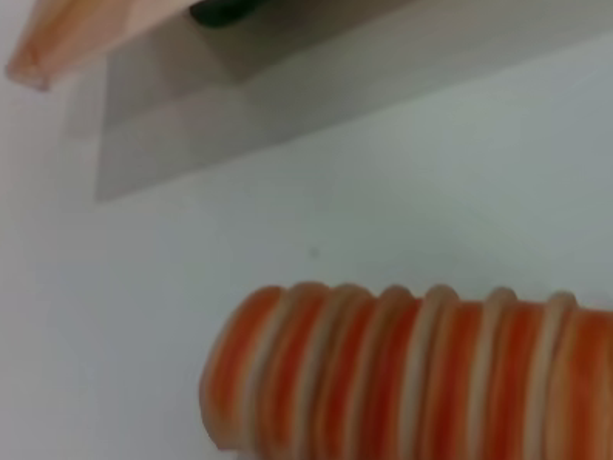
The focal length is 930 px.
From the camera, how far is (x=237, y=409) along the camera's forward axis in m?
0.298

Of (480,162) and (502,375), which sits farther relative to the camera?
(480,162)

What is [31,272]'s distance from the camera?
0.426 meters

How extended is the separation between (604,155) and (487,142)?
0.048 meters

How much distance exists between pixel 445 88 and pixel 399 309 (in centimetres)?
14.9

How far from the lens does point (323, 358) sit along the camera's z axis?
0.292 meters

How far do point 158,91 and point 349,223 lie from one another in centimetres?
15.0

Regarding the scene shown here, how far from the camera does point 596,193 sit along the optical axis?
349mm

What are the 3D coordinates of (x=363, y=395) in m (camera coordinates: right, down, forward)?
(0.017, 0.050, 0.279)

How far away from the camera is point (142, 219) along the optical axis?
16.73 inches

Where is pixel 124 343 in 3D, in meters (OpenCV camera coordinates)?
(-0.073, 0.046, 0.382)

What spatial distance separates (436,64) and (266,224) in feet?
0.356

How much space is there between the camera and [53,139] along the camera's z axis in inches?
19.00

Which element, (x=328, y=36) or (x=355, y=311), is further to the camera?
(x=328, y=36)

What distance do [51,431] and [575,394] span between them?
0.680 feet

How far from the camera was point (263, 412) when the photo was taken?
0.966 feet

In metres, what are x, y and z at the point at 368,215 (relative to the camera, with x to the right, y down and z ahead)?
(0.025, -0.006, 0.381)

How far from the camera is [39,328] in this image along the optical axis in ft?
1.322

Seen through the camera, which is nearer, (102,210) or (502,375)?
(502,375)

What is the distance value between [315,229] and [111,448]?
0.382 feet

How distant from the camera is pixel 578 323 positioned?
26.8cm
